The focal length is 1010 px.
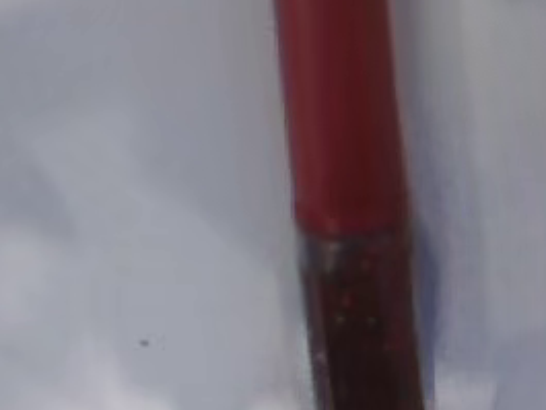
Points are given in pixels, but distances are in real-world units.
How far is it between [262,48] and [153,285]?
0.109ft

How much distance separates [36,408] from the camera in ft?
0.45

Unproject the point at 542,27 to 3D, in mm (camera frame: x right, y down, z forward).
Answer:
(31, -20, 117)

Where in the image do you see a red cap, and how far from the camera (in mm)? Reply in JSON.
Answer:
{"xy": [343, 91], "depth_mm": 110}

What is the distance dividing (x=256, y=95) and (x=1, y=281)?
0.133 feet

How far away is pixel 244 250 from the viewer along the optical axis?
12.7 cm

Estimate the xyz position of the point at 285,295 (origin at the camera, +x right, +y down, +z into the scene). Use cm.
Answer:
(0.2, 1.2, 12.9)

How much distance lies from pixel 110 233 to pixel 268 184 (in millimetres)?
21

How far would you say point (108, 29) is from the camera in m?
0.12

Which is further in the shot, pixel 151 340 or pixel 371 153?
pixel 151 340

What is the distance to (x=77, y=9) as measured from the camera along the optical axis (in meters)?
0.12

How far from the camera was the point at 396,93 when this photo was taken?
4.44 inches

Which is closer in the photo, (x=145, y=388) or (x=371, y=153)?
(x=371, y=153)

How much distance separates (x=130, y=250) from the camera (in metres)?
0.13

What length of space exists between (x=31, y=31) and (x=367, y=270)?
0.05m

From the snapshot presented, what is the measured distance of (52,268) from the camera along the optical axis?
13.0 cm

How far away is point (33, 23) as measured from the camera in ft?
0.40
